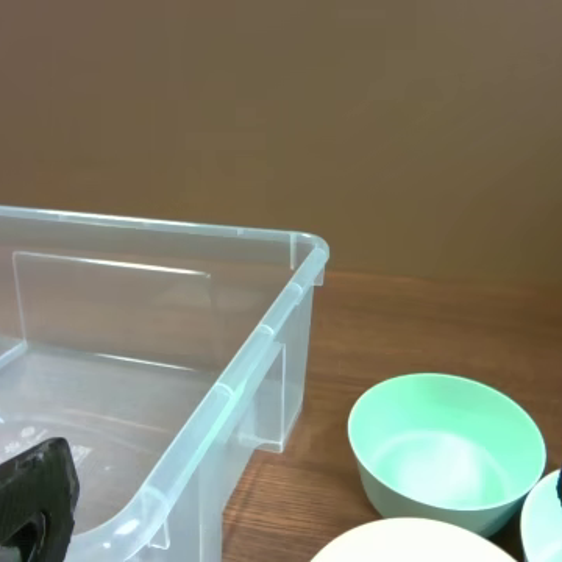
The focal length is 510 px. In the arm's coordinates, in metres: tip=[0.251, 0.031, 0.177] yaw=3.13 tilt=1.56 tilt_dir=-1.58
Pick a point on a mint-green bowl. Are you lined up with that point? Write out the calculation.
Mint-green bowl: pixel (445, 437)
Where the gripper would land, going straight down: below the picture
Error right in the picture ≈ 0.085 m
Error up in the picture ≈ 0.211 m
Picture right, in the arm's axes = (cos(yaw), sin(yaw)) = (cos(3.13), sin(3.13)) = (-1.000, 0.012)
Picture up, in the arm's axes = (-sin(yaw), cos(yaw)) = (-0.012, -1.000)
Move = error right × picture right + error up × picture up = 0.085 × (-1.000, 0.012) + 0.211 × (-0.012, -1.000) = (-0.088, -0.210) m
Target = tip + move = (0.251, 0.031) + (-0.088, -0.210) = (0.163, -0.179) m
Length of the move = √((-0.088)² + (-0.210)²) = 0.228 m
Lined up (within 0.02 m)? 0.228 ≥ 0.02, so no
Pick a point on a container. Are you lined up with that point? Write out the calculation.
Container: pixel (102, 330)
Where the gripper would land, going straight down: below the picture
Error right in the picture ≈ -0.203 m
Error up in the picture ≈ 0.315 m
Picture right, in the arm's axes = (cos(yaw), sin(yaw)) = (cos(3.13), sin(3.13)) = (-1.000, 0.012)
Picture up, in the arm's axes = (-sin(yaw), cos(yaw)) = (-0.012, -1.000)
Move = error right × picture right + error up × picture up = -0.203 × (-1.000, 0.012) + 0.315 × (-0.012, -1.000) = (0.199, -0.317) m
Target = tip + move = (0.251, 0.031) + (0.199, -0.317) = (0.450, -0.286) m
Length of the move = √(0.199² + (-0.317)²) = 0.374 m
Lined up (within 0.02 m)? 0.374 ≥ 0.02, so no
